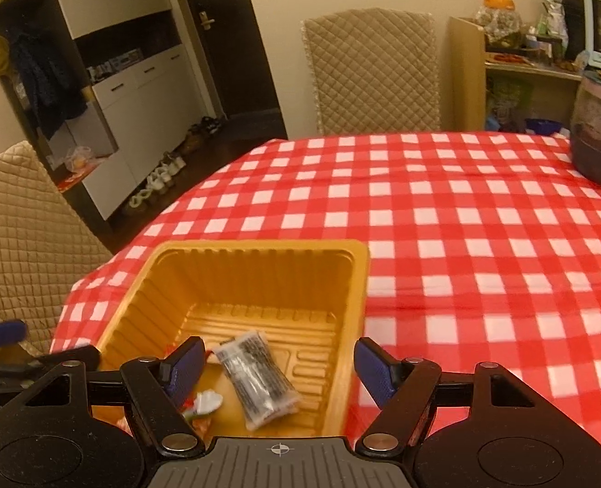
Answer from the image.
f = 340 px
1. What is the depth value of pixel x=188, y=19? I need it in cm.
247.2 cm.
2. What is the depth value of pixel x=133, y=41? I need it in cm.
213.9 cm.
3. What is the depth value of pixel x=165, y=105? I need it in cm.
243.9 cm.
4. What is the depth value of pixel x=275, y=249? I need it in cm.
29.6 cm.
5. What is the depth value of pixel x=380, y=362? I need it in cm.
10.7 cm.
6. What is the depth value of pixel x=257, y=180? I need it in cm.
52.1 cm.
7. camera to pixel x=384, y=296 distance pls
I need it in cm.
31.5 cm.
